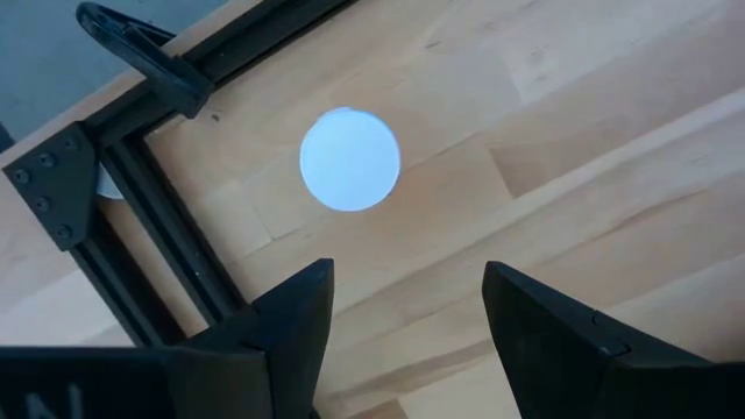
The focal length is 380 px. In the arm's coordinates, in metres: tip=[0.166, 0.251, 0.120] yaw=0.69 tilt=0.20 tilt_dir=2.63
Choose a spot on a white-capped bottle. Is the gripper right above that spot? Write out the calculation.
White-capped bottle: pixel (348, 160)
Going straight down, the gripper lands at: (407, 208)
Gap right in the picture ≈ -0.027 m
Gap up in the picture ≈ 0.033 m
Picture right, in the arm's axes = (cos(yaw), sin(yaw)) = (cos(0.69), sin(0.69)) = (0.771, 0.637)
Picture up, in the arm's axes = (-sin(yaw), cos(yaw)) = (-0.637, 0.771)
Move = gap right · picture right + gap up · picture up = -0.027 · (0.771, 0.637) + 0.033 · (-0.637, 0.771) = (-0.042, 0.008) m
New position = tip + move = (0.166, 0.251) + (-0.042, 0.008) = (0.124, 0.259) m
Length of the move = √((-0.042)² + 0.008²) = 0.043 m
Lined up (within 0.02 m)? 0.043 ≥ 0.02, so no
